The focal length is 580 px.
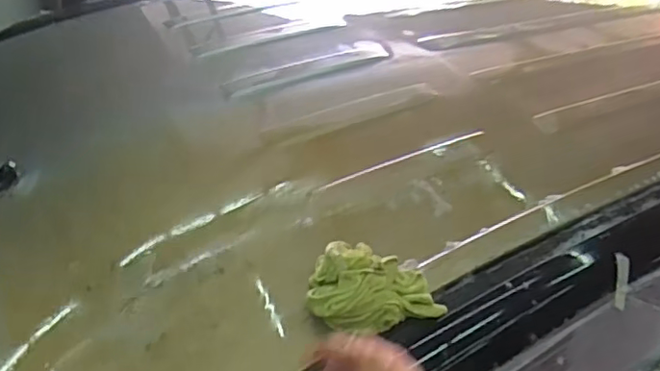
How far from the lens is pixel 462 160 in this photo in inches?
33.17

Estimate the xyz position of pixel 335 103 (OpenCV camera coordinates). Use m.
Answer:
(0.008, -0.132, 0.938)

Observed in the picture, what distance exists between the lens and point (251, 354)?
63.2 centimetres

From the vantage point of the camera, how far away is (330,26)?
1189 mm

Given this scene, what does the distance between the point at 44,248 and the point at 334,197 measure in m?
0.379

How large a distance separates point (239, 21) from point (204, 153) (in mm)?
451

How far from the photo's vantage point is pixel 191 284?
68.9 cm

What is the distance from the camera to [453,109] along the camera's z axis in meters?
0.938

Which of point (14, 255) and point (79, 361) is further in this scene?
point (14, 255)

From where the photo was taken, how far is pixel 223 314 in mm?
663

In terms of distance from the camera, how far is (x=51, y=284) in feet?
2.322

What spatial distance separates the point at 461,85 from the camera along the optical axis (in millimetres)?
1015

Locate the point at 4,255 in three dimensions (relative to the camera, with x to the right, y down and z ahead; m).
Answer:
(-0.420, 0.090, 0.754)

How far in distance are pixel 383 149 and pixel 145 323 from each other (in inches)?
16.14

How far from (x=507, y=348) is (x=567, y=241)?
19.2 centimetres

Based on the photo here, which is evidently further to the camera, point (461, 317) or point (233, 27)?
point (233, 27)

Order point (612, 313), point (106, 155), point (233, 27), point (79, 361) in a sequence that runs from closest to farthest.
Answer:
point (79, 361)
point (612, 313)
point (106, 155)
point (233, 27)

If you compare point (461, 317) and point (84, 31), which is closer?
point (461, 317)

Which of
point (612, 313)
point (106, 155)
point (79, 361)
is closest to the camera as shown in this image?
point (79, 361)

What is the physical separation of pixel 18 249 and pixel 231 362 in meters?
0.342

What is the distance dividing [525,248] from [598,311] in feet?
0.373

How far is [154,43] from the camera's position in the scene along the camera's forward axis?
1.125 metres

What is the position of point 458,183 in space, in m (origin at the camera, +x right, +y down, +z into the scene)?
(0.178, -0.003, 0.813)
